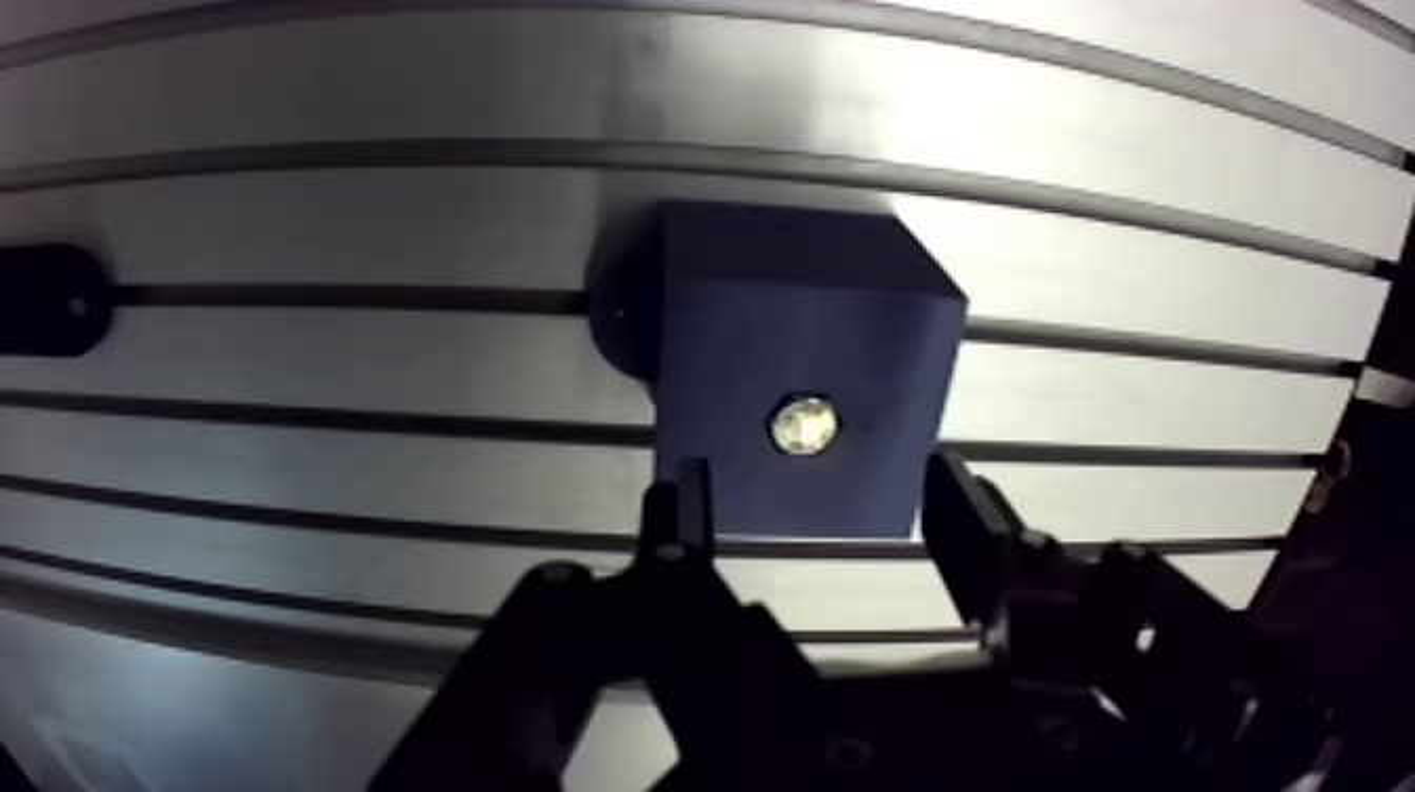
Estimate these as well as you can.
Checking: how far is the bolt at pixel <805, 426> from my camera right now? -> 0.202 m
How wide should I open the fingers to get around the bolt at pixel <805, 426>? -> 0.018 m
